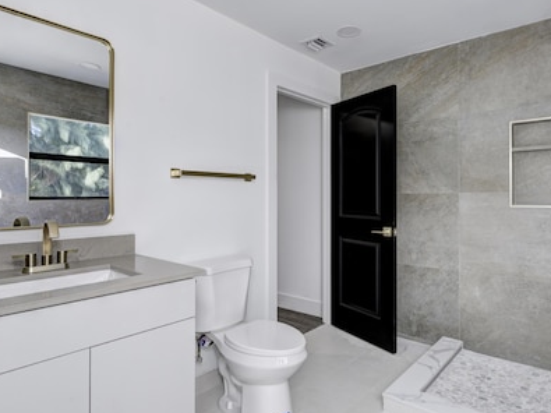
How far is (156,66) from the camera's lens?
2.07m

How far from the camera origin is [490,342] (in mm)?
2519

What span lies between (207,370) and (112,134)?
1476mm

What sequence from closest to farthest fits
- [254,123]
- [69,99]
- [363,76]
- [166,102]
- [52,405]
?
[52,405], [69,99], [166,102], [254,123], [363,76]

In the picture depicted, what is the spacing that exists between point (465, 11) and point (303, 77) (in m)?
1.27

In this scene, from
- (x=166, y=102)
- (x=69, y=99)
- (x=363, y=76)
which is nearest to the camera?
(x=69, y=99)

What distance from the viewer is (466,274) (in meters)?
2.62

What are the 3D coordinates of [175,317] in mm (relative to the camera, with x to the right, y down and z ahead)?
(-379, 429, 1528)

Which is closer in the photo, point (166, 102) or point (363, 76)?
point (166, 102)

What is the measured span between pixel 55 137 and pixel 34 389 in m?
1.03

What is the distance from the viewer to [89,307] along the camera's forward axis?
131 centimetres

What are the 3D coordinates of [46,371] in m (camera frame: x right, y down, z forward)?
(-0.68, 0.49, 1.23)

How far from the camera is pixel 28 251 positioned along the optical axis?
5.49ft

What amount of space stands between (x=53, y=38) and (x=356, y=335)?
2773 millimetres

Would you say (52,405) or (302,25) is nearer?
(52,405)

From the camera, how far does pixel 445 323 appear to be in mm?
2748

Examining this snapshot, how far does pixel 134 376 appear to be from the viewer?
1.43 m

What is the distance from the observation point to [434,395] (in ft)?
6.60

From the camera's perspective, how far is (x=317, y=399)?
221 cm

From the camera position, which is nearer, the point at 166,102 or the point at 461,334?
the point at 166,102

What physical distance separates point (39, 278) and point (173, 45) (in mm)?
1363

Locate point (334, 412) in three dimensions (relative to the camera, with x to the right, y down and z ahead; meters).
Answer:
(0.34, 1.13, 2.08)

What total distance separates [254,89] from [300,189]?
53.4 inches
